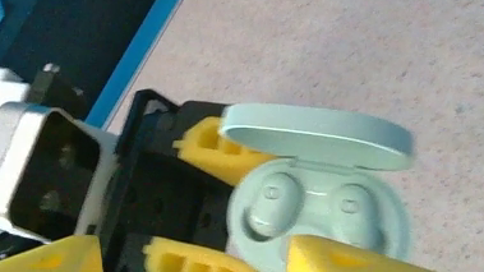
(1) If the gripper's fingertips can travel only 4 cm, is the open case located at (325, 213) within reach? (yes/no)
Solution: no
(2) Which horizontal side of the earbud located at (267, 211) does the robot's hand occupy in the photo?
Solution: left
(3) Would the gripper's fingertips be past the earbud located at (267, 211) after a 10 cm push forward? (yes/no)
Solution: yes
